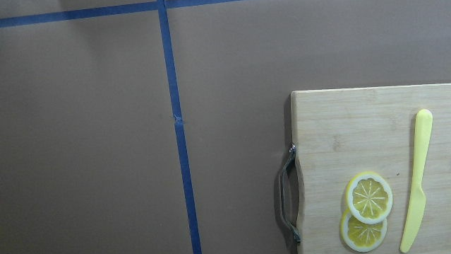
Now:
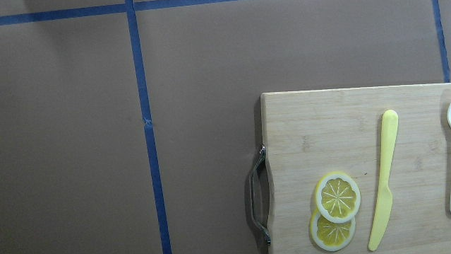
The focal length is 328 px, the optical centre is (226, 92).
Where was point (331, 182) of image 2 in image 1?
[362, 183]
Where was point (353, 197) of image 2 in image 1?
[385, 197]
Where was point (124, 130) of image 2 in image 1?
[155, 127]
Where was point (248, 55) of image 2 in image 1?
[279, 53]
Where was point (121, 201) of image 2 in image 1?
[152, 198]
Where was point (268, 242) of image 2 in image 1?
[298, 241]
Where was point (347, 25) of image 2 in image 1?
[380, 22]
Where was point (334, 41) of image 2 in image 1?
[366, 38]
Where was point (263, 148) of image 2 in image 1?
[293, 147]
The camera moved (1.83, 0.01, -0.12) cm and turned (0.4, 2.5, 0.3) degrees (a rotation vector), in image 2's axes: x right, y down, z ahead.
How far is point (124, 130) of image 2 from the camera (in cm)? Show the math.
In image 1: (155, 127)
Lens distortion: small
With the camera's turn undone = (155, 127) rotated by (-0.4, -2.5, -0.3) degrees = (140, 130)
Parallax in x = 140 - 124 = 16 px
Pixels from centre = 140 - 226 = -86 px
Depth = (focal length * move right - pixels from centre * move ahead) / parallax = (328 * 1.83 - (-86) * (-0.12)) / 16 = (600.24 - 10.32) / 16 = 589.92 / 16 = 36.9 cm
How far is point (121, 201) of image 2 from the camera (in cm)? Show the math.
In image 1: (152, 198)
Lens distortion: small
With the camera's turn undone = (152, 198) rotated by (-0.4, -2.5, -0.3) degrees = (137, 202)
Parallax in x = 137 - 121 = 16 px
Pixels from centre = 137 - 226 = -89 px
Depth = (focal length * move right - pixels from centre * move ahead) / parallax = (328 * 1.83 - (-89) * (-0.12)) / 16 = (600.24 - 10.68) / 16 = 589.56 / 16 = 36.8 cm
